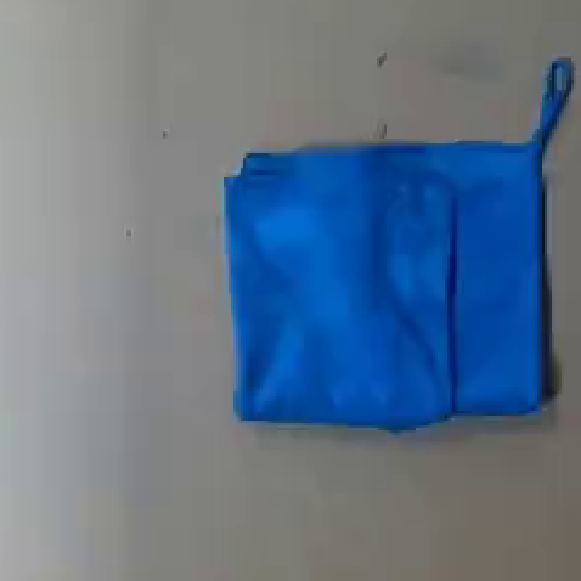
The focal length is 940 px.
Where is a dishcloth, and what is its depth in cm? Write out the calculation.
Location: (382, 285)
Edge pixels: (228, 259), (543, 241)
Size in the image = sqrt((543 - 228)^2 + (259 - 241)^2) = 316 px
Real size ≈ 17.0 cm
Distance from the camera = focal length * real size / size in the image = 940 * 17.0 / 316 = 50.6 cm
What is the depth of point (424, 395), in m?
0.514
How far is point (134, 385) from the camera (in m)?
0.534
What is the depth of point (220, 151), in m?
0.506
